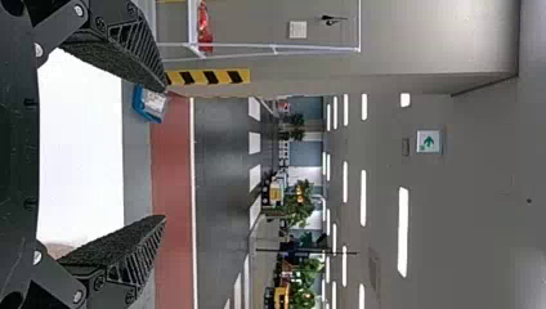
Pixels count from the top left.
- further back: point (394, 165) or point (162, 242): point (394, 165)
- camera-nearest of point (166, 137) and point (435, 273): point (166, 137)
- range point (435, 273) to point (166, 137): 3.18 meters
- camera proximity point (156, 210) vs point (235, 115): point (156, 210)
